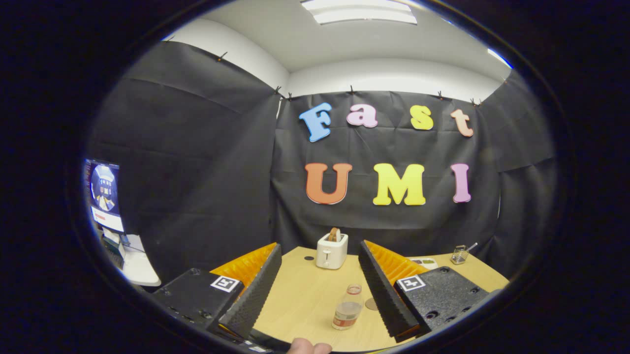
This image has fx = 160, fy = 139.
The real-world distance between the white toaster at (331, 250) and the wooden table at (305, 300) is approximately 29cm.
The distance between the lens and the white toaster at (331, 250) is 65cm.
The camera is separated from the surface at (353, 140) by 103cm.
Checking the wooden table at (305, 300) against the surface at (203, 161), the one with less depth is the wooden table at (305, 300).
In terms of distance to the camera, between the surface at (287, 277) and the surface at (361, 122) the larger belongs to the surface at (361, 122).
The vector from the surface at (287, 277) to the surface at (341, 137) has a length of 98cm.
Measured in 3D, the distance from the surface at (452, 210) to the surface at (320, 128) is 113cm.
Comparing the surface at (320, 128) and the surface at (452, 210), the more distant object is the surface at (320, 128).
